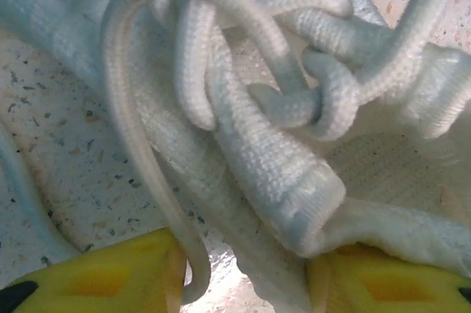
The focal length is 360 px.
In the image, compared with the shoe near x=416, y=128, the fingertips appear lower.
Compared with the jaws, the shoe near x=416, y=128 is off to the right.
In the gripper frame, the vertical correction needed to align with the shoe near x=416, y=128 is 45 mm up.
